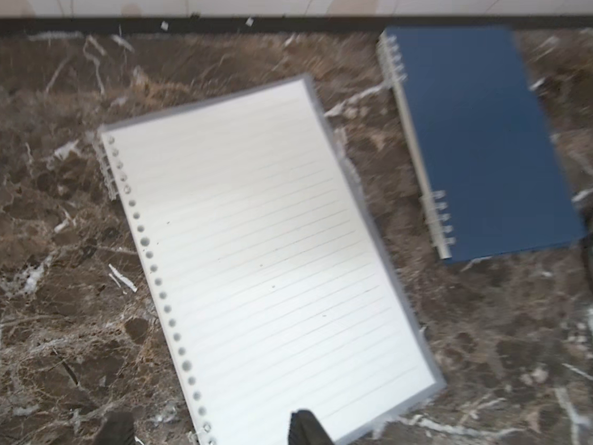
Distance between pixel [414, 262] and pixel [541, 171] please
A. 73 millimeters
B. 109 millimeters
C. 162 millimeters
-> C
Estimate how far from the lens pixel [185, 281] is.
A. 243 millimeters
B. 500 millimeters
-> A
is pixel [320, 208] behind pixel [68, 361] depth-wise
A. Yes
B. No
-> A
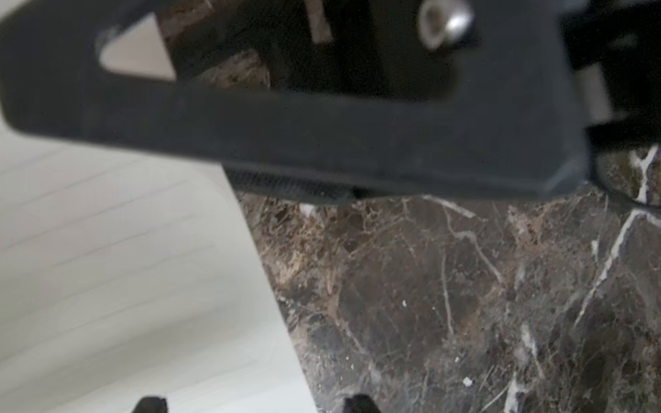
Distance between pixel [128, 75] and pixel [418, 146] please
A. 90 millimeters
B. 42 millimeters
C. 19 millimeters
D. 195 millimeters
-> B
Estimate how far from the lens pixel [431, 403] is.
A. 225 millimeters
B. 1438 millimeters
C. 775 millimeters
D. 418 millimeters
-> A
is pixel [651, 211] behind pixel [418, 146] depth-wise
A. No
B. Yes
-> B
